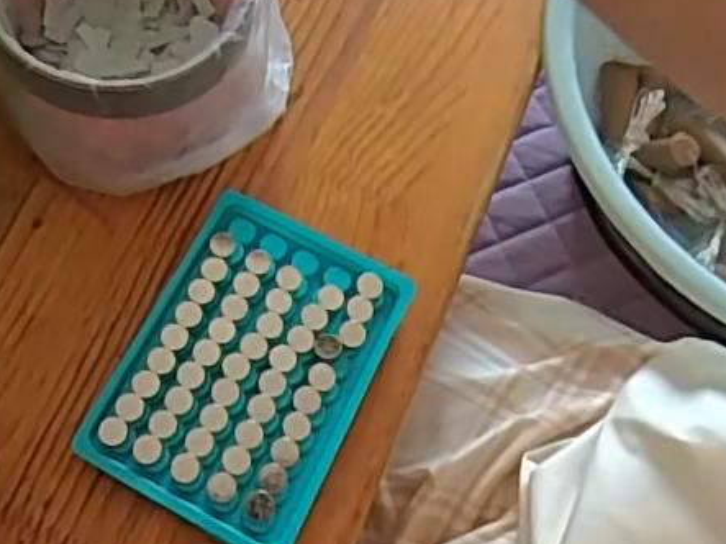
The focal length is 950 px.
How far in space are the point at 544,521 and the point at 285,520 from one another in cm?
10.5

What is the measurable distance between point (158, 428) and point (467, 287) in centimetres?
19.2

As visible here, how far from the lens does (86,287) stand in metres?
0.408

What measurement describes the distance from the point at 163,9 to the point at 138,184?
0.091 m

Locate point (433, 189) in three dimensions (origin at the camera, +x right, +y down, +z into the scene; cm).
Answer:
(3.2, -3.9, 45.4)

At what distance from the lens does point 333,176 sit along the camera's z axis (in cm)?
44.9

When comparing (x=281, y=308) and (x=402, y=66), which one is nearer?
(x=281, y=308)

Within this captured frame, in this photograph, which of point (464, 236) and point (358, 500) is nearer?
point (358, 500)

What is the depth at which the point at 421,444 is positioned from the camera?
0.452m

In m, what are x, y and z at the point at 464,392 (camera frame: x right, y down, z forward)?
(0.045, 0.054, 0.451)

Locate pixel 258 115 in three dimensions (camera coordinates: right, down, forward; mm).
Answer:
(-48, -72, 431)

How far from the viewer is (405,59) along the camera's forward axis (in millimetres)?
476

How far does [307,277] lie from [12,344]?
130 millimetres

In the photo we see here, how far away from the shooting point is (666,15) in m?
0.331

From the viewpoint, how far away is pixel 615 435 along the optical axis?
16.37 inches

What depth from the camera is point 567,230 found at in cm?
56.7

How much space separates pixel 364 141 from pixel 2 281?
18.0cm

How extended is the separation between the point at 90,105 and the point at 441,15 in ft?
0.669

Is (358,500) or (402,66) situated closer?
(358,500)

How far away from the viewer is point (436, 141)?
464 millimetres

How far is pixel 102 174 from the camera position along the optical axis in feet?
1.340
